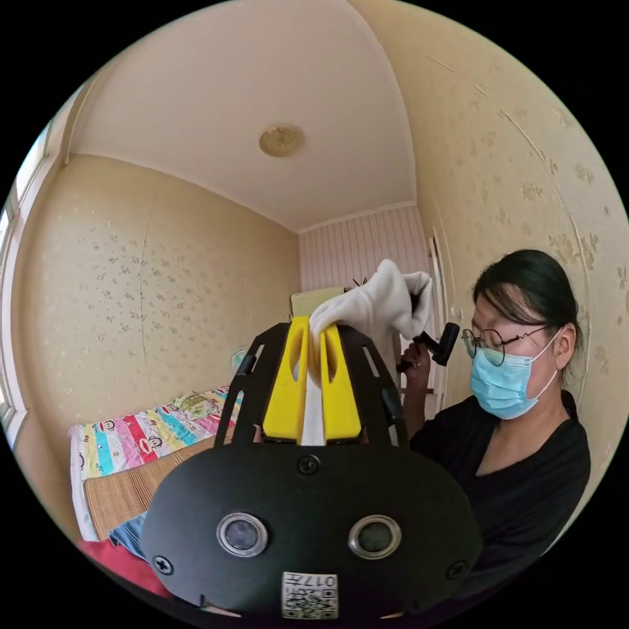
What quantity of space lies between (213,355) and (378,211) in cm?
496.9

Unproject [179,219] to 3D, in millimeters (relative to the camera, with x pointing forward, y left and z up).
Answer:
(2287, 2331, 1701)

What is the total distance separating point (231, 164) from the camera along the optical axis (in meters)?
2.266

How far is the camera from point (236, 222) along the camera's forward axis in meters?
3.271

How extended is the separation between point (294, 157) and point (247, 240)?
1.917 m

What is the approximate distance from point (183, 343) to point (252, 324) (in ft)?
4.831

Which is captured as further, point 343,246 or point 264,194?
point 343,246

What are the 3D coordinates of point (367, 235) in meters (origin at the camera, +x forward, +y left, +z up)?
(4.377, -1.266, 2.215)

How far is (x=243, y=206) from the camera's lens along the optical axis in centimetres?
338.3

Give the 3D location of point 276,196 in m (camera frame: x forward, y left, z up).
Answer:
(3.387, 0.905, 2.692)

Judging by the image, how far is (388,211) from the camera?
4.060 m

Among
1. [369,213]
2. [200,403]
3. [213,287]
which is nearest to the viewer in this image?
[200,403]

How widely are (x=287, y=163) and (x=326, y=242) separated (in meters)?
2.498

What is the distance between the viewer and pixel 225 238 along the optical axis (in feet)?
10.167

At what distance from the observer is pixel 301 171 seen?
277.9 centimetres

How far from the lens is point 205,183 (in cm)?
247.9

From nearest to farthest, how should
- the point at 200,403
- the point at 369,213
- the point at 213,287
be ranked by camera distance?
the point at 200,403, the point at 213,287, the point at 369,213

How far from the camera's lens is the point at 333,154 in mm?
2398

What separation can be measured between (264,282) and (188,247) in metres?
1.797

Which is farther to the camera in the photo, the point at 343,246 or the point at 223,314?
the point at 343,246

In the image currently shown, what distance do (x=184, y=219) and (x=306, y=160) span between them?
2.346m

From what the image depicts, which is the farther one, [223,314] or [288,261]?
[288,261]

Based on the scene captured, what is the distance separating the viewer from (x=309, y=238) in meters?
4.960
